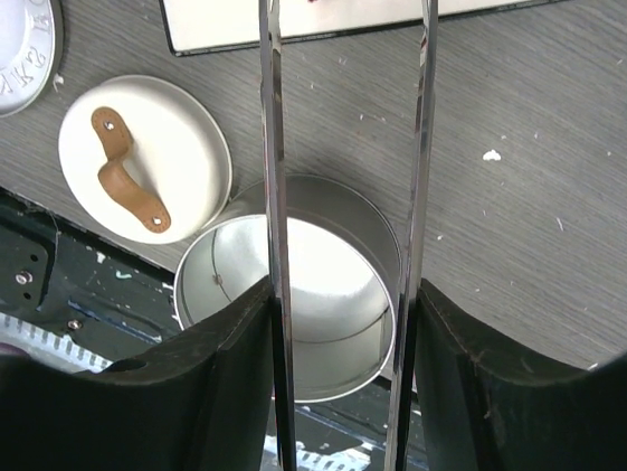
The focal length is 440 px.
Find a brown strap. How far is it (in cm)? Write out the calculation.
Pixel: (120, 179)
Endpoints: (94, 113), (149, 229)
Span in the image = sqrt((149 - 94)**2 + (229 - 113)**2) = 128 px
True span ~ 7.7 cm
Distance from the camera = focal length * true span / span in the image = 440 * 7.7 / 128 = 26.5 cm
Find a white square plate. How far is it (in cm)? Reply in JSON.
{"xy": [224, 5], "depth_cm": 23.0}
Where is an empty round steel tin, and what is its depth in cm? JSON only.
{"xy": [330, 262], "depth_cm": 31.3}
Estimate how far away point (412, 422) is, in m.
0.371
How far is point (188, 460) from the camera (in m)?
0.066
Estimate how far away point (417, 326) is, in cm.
12.6
